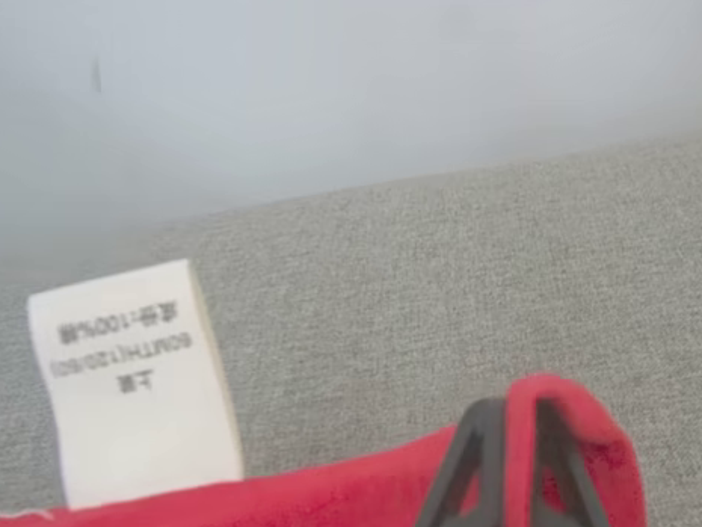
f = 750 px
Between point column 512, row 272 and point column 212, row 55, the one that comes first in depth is point column 512, row 272.
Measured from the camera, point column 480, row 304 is 21 centimeters away.
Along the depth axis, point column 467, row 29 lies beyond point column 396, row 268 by 14 centimeters.
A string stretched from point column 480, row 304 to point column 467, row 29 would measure 21 centimeters.
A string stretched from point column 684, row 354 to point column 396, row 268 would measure 10 centimeters.
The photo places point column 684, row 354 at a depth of 17 centimeters.
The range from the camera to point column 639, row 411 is 16 centimeters.
